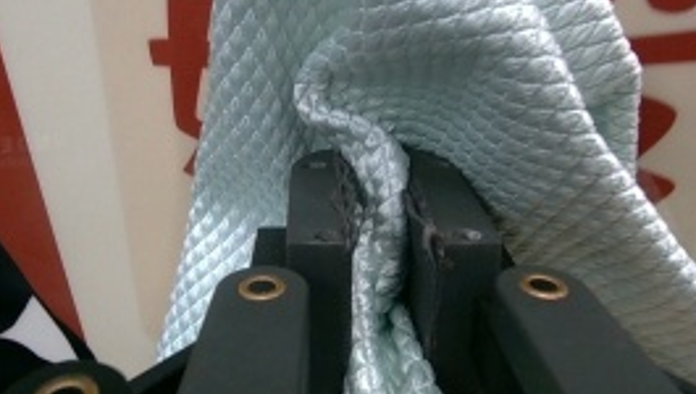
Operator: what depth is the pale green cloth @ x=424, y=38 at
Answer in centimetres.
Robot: Roughly 7.8 cm
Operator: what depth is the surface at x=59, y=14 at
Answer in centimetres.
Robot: Roughly 11.4 cm
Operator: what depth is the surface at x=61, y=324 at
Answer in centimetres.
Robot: Roughly 15.8 cm
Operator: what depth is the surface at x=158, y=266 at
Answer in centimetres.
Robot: Roughly 14.6 cm
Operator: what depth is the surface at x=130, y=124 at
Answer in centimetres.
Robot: Roughly 12.7 cm
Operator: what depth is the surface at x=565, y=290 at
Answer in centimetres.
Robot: Roughly 7.3 cm
